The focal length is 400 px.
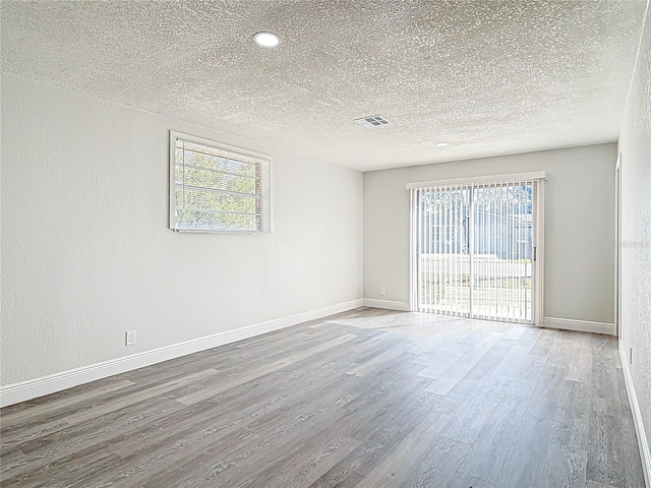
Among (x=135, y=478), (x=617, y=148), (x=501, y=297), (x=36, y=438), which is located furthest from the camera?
(x=501, y=297)

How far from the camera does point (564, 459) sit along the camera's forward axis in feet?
7.22

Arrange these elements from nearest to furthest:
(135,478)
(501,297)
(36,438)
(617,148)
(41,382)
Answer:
1. (135,478)
2. (36,438)
3. (41,382)
4. (617,148)
5. (501,297)

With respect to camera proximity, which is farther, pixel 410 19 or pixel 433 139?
pixel 433 139

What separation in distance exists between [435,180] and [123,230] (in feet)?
15.1

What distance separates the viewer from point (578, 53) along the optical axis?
2621 millimetres

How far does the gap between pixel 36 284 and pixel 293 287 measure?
10.3 ft

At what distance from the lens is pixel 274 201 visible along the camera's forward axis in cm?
529

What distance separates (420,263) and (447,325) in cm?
133

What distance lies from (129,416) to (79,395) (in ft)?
2.18

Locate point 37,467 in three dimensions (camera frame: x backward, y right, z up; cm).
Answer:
(-214, -155, -120)

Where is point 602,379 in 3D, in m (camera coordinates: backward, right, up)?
(-3.41, 2.38, -1.17)

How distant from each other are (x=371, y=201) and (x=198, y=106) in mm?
3985

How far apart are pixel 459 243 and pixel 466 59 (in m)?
3.79

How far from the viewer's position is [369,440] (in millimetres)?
2416

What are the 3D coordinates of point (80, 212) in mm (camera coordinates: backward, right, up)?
(-3373, -2080, 264)

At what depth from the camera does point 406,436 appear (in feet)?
8.09

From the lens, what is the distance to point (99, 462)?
7.16 ft

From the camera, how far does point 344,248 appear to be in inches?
266

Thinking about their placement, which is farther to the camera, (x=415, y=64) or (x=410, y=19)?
(x=415, y=64)

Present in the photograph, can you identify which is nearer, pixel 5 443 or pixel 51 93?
pixel 5 443

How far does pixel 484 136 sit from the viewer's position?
473 centimetres

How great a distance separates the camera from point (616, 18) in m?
2.22
